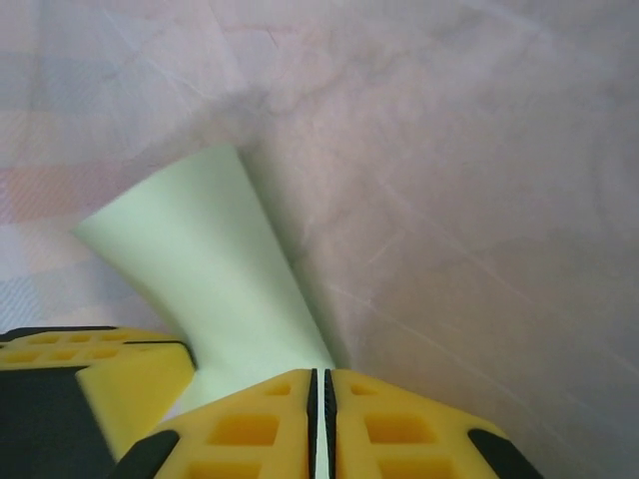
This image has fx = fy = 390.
Input: camera to the spot at pixel x=334, y=381 distance pls
Answer in inches.
Output: approx. 3.2 inches
Input: I want to know how far the spot at pixel x=341, y=127 is from the camera. Answer in inches.
Output: approx. 3.3 inches
Input: Compare the depth of the spot at pixel x=316, y=344 and the spot at pixel x=523, y=448; which is closer to the camera?
Output: the spot at pixel x=523, y=448
Input: Does the camera see the spot at pixel x=330, y=370 at a greater distance than the spot at pixel x=63, y=156? Write 1 for yes and 0 for no.
Output: 0
Input: Give me the range from the camera to the spot at pixel x=270, y=309. Answer in inches.
Output: approx. 4.3 inches
